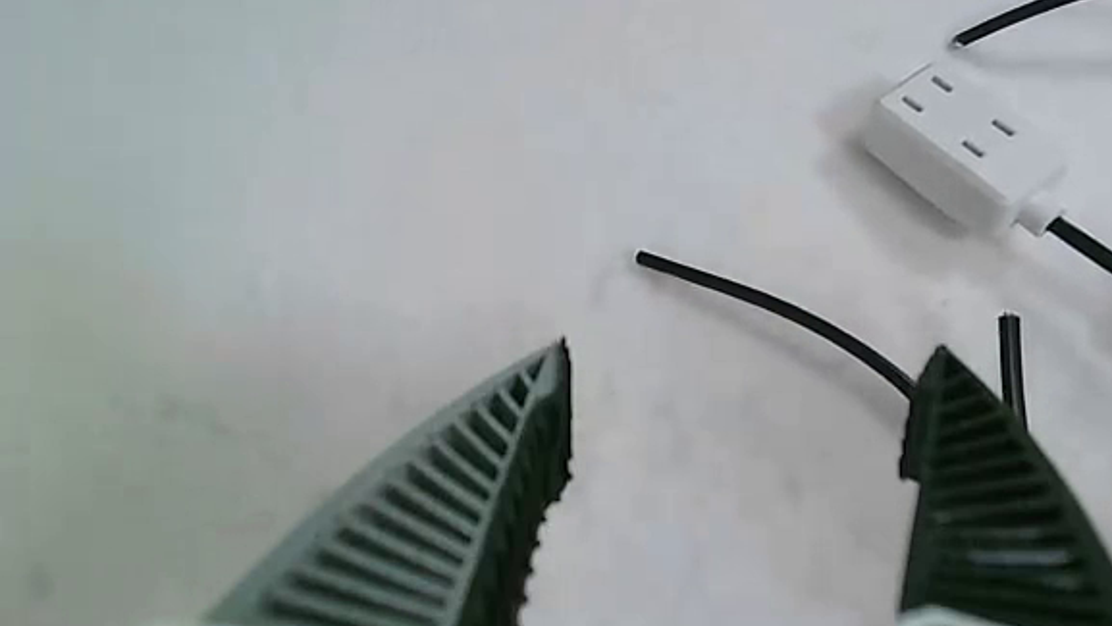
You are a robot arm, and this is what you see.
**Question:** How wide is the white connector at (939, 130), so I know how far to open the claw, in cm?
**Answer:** 3.4 cm

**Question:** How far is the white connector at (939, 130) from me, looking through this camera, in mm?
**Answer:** 238 mm

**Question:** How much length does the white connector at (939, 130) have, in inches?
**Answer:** 2.1 in

